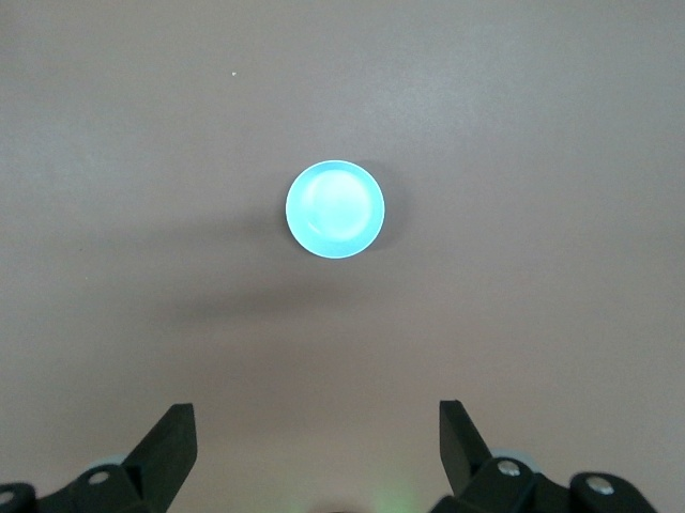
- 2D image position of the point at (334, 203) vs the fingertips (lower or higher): higher
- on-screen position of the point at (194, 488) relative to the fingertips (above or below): below
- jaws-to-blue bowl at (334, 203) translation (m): right: 0.00, up: 0.09 and forward: 0.39
